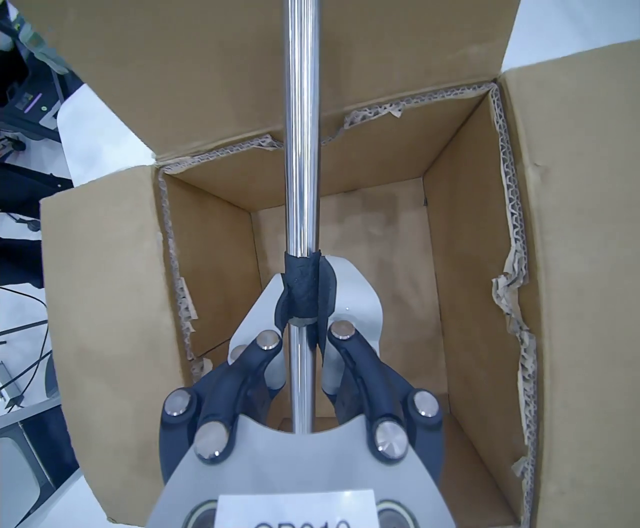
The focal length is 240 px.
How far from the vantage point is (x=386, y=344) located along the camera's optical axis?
0.294 m

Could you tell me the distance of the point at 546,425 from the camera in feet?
0.417

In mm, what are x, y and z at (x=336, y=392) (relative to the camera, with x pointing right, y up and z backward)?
(7, -47, -87)

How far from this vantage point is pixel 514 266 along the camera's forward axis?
13.4cm

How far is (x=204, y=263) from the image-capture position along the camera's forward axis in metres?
0.211

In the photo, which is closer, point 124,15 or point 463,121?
point 124,15

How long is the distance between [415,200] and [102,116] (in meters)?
0.493

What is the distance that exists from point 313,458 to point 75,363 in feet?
0.767

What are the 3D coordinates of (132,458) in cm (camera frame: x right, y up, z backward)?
(-14.4, -15.5, -17.9)

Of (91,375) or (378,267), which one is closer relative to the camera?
(91,375)

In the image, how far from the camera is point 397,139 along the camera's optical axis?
182 mm

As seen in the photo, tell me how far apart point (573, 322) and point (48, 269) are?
360 millimetres

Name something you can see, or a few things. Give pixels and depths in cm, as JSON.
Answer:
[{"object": "metal rod", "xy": [302, 150], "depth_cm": 10.3}]

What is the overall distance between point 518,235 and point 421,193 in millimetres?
159

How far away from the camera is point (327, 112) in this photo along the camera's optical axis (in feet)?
0.502

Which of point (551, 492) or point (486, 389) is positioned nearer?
point (551, 492)

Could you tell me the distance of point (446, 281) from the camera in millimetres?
246

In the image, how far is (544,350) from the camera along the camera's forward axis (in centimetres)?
12.3
